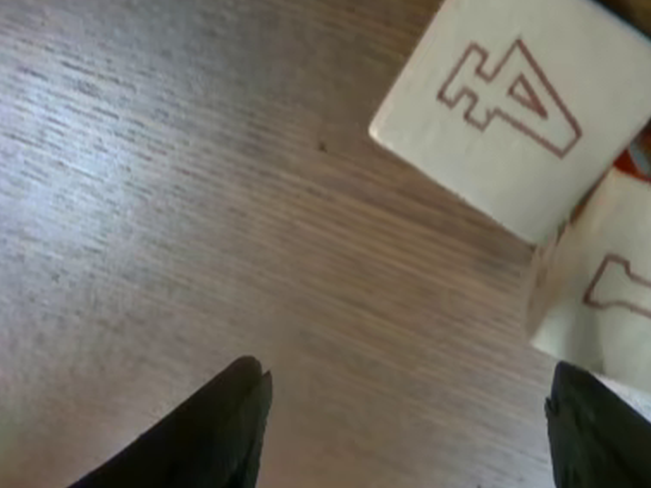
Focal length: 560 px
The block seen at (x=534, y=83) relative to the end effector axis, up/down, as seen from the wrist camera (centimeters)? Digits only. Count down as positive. -5.3
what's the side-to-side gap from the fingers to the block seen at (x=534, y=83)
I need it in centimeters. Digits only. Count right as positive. 1.6
